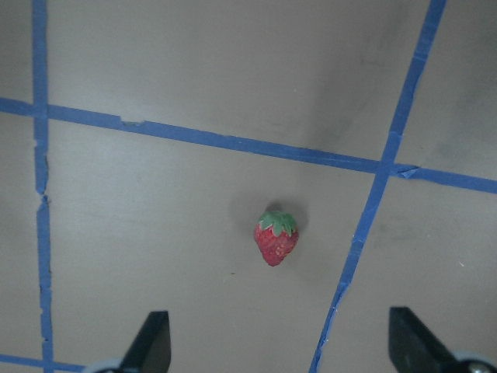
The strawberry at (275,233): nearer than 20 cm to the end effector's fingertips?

yes

